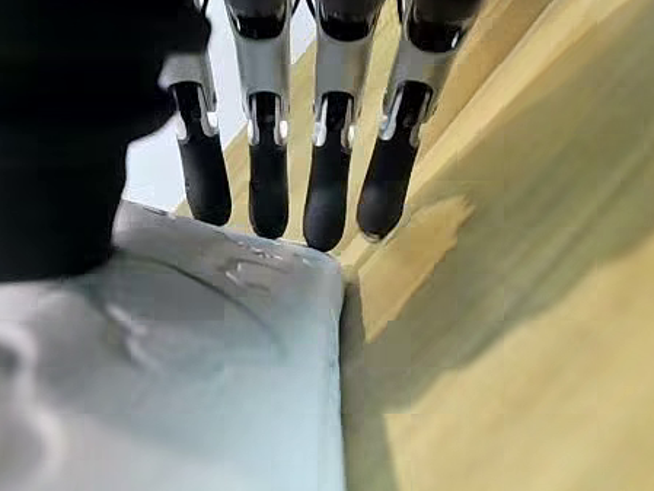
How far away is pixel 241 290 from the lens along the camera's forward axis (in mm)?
91

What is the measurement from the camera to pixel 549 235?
7.2 centimetres

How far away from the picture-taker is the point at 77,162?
52mm

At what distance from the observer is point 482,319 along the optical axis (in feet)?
0.230

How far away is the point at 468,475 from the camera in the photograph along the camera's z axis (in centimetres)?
5.1

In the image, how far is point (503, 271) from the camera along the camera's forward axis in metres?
0.075

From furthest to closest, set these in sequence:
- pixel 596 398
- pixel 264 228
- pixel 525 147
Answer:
1. pixel 264 228
2. pixel 525 147
3. pixel 596 398

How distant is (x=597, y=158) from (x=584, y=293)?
0.031 m

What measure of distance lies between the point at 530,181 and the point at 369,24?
5.5 cm

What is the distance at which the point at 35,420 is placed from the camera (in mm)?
50

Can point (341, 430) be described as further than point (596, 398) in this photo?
Yes

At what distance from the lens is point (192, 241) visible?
0.095m

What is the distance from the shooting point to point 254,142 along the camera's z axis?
0.412 ft

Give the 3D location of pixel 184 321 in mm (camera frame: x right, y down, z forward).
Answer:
(-23, 12, 71)

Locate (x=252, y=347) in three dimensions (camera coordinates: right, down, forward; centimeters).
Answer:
(-1.2, 1.7, 7.4)

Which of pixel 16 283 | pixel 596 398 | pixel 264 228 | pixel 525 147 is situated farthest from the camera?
pixel 264 228

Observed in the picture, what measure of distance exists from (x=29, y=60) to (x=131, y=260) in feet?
0.132

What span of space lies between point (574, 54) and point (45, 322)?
5.60 inches

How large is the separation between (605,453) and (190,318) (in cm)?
5.7

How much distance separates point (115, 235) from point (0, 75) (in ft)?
0.123

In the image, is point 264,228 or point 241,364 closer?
point 241,364

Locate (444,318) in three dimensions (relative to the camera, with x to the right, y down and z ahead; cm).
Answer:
(2.1, 1.3, 8.1)
